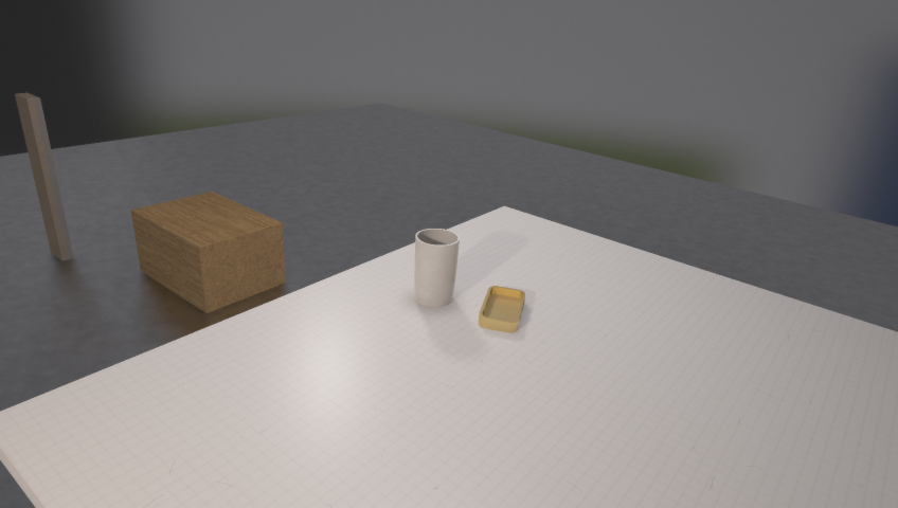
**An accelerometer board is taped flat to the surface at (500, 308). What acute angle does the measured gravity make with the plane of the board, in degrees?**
90°

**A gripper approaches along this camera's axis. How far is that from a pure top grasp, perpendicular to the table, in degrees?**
65°

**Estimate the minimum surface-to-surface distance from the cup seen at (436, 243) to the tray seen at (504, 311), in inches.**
1.9 in

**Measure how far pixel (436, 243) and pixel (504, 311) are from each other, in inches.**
5.6 in

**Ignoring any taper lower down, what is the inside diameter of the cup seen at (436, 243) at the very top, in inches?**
2.3 in

